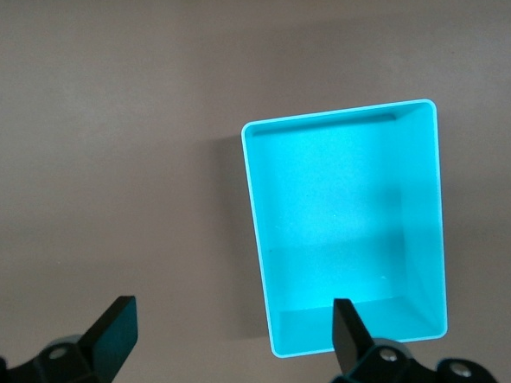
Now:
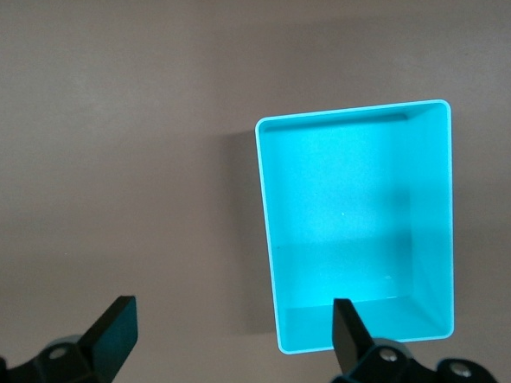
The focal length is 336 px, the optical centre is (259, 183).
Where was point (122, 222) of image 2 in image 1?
[114, 230]
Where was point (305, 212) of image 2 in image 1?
[296, 214]
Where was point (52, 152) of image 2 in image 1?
[42, 161]
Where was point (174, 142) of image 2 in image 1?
[163, 148]
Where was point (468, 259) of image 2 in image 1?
[461, 258]
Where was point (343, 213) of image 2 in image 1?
[335, 215]
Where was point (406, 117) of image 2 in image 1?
[394, 117]
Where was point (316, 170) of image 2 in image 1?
[306, 173]
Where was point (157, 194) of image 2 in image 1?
[148, 200]
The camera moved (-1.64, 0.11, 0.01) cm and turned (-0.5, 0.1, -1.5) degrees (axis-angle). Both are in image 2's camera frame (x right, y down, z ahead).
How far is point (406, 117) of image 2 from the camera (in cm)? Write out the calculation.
Same point in image 1: (394, 117)
Lens distortion: small
With the camera's turn undone = (394, 117) rotated by (0.5, -0.1, 1.5) degrees = (395, 118)
Disparity in x = 395 - 406 = -11 px
Pixels from centre = 395 - 259 = 136 px
Depth = (focal length × move right - pixels from centre × move ahead) / disparity = (336 × (-1.64) - 136 × 0.01) / (-11) = (-551.04 - 1.36) / (-11) = -552.4 / (-11) = 50.2 cm
